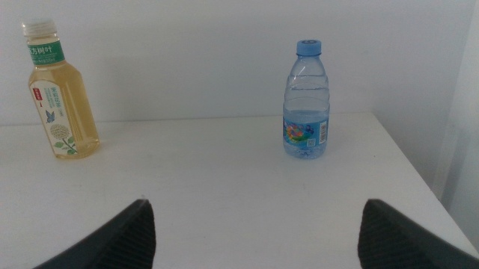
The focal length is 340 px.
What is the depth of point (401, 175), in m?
0.460
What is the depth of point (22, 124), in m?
0.674
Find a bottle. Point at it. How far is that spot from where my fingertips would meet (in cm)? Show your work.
Where the fingertips would meet: pixel (258, 223), depth ≈ 11.9 cm
Bottle: pixel (55, 81), depth ≈ 47.9 cm
Ahead = object depth - fingertip depth = 47.9 - 11.9 = 36.0 cm
Right of the fingertips ≈ -26.5 cm
Down from the fingertips ≈ -10.5 cm
Distance = √(ahead² + right² + down²) = √(36.0² + (-26.5)² + (-10.5)²) = 45.9 cm
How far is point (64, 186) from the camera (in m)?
0.468
